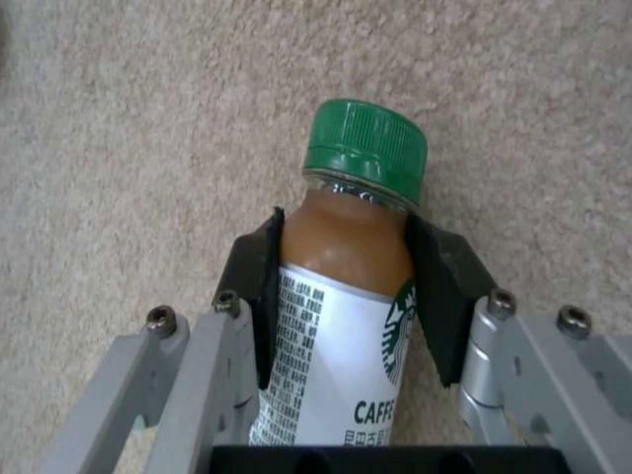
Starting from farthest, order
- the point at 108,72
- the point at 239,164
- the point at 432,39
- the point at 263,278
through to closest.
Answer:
the point at 108,72 → the point at 239,164 → the point at 432,39 → the point at 263,278

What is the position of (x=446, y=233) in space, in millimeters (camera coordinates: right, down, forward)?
(41, -1, 102)

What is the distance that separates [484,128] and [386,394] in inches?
3.13

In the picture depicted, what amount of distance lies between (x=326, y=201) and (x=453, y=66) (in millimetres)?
66

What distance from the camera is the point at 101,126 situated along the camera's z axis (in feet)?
0.67

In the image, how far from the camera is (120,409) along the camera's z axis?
0.06 m

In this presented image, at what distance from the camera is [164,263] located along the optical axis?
17.8 centimetres

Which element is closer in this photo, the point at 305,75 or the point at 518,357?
the point at 518,357

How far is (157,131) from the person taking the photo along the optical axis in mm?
184

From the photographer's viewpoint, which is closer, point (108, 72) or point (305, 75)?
point (305, 75)

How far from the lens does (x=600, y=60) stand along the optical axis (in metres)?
0.10

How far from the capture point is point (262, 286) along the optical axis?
3.55 inches

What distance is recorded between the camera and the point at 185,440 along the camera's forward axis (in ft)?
0.17

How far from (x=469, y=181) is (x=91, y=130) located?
0.742 feet

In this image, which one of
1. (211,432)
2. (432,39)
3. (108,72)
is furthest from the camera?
(108,72)

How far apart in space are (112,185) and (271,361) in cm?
16.1

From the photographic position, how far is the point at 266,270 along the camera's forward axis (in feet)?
0.31

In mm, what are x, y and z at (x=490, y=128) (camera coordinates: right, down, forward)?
(63, -30, 116)

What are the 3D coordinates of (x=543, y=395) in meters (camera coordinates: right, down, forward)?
(0.044, 0.024, 0.062)

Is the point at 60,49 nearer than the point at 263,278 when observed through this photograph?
No

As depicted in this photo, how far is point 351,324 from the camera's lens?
9.5cm

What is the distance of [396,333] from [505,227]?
50 mm

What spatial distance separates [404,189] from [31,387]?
0.905ft
